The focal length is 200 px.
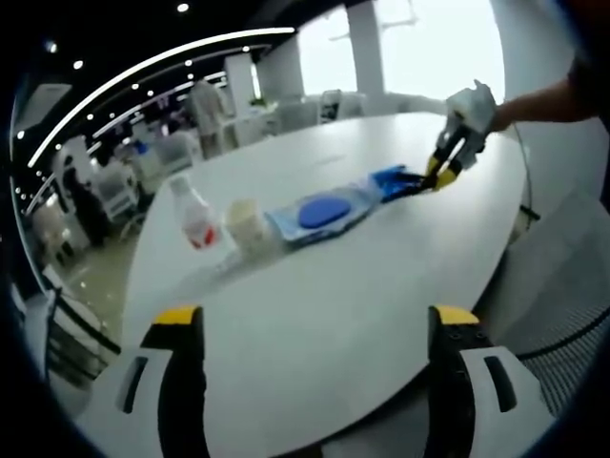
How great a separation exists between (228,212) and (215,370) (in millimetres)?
241

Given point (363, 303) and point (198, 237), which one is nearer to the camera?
point (363, 303)

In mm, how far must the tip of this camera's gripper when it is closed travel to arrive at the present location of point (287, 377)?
132

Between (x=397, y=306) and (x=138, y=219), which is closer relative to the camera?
(x=397, y=306)

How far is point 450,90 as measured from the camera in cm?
154.1

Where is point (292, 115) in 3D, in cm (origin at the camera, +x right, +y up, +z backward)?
(-21.0, 109.6, -182.8)

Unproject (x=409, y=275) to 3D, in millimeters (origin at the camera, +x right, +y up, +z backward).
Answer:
(140, -73, -264)

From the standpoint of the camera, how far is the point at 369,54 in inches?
83.75

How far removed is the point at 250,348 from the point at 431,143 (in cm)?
96.1

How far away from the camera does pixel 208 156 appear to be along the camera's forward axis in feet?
7.683

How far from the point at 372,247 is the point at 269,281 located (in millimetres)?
172

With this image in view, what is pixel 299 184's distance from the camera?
0.537 metres

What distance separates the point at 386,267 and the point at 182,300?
335mm

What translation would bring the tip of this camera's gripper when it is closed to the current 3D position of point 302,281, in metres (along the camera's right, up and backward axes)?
(-0.013, -0.031, -0.163)

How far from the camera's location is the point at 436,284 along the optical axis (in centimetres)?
24.1

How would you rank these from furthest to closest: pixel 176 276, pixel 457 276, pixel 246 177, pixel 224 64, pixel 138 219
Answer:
pixel 224 64, pixel 138 219, pixel 246 177, pixel 176 276, pixel 457 276

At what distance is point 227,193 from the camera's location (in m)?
0.565

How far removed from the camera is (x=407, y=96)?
6.852 feet

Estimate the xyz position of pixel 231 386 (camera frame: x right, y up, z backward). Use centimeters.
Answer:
(-9.5, -18.9, -16.5)

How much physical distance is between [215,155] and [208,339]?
269.7 cm

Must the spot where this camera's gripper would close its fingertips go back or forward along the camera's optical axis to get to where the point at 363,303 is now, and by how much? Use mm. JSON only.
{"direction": "forward", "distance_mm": 118}

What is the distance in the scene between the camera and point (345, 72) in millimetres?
2823

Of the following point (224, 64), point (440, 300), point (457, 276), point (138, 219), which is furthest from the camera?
point (224, 64)

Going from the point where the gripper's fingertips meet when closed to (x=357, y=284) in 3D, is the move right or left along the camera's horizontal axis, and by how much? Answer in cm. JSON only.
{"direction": "right", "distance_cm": 6.5}

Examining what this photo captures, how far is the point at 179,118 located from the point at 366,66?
2805mm

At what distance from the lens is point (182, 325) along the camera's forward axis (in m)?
0.073

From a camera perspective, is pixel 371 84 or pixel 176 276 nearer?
pixel 176 276
